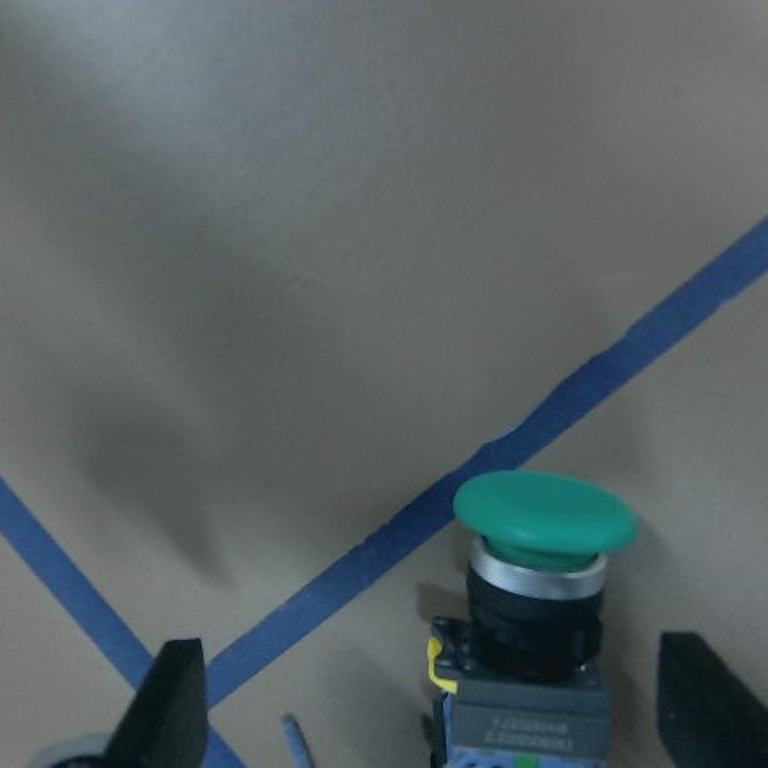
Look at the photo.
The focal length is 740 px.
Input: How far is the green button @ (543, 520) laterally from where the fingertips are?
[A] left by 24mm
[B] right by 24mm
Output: B
